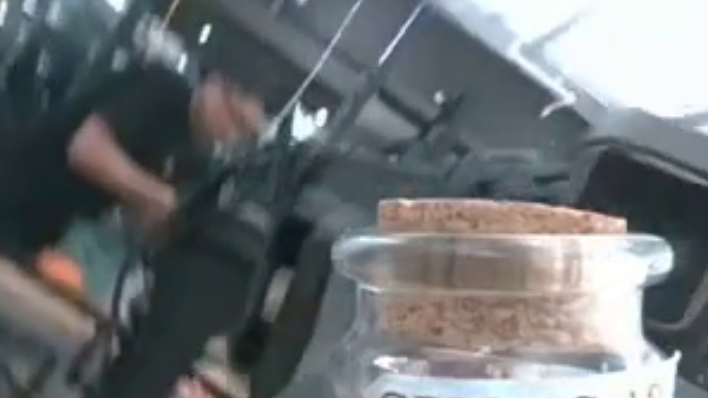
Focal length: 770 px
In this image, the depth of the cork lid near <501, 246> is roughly 0.07 m.
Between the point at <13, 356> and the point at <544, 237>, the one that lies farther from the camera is the point at <13, 356>.
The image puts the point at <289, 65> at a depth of 4.80 m.
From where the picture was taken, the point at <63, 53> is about 4.70 m away.
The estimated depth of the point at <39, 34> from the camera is 4.70 m.
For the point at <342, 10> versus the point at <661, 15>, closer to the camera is the point at <661, 15>.
